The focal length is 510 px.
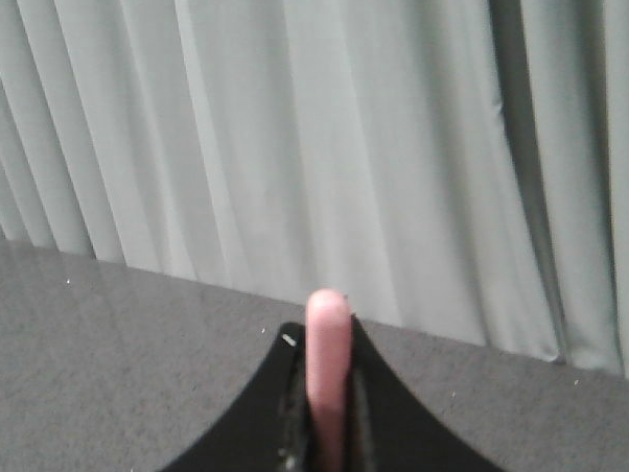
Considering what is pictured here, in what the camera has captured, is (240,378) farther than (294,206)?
No

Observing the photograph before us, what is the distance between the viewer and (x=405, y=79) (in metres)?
0.57

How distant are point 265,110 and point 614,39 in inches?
16.25

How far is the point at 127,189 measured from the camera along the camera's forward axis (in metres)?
0.95

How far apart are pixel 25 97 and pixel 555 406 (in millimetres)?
1040

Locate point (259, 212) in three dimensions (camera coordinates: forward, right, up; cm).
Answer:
(78.2, -8.4, 3.6)

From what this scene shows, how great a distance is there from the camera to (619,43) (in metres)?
0.45

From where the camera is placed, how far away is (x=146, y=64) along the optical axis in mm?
790

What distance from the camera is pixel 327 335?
0.291ft

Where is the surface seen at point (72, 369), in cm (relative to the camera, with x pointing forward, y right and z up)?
(73.8, -34.2, -18.8)

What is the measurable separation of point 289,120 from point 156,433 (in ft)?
1.38

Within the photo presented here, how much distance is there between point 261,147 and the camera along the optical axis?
2.388 feet

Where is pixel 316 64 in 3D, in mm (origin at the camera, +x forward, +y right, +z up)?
(635, 2, 214)

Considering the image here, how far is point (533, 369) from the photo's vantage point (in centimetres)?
61.2

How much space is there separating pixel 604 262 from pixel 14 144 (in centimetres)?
112.7

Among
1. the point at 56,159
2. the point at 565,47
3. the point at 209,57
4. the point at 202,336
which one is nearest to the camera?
the point at 565,47

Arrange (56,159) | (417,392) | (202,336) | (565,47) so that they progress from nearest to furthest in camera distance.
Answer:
(565,47)
(417,392)
(202,336)
(56,159)

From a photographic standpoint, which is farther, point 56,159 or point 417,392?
point 56,159

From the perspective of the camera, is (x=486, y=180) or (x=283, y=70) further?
(x=283, y=70)

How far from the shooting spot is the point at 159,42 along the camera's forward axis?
758 millimetres

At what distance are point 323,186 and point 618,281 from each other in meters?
0.36

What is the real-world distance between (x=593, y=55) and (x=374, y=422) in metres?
0.52

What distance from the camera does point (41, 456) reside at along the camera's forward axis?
584 mm
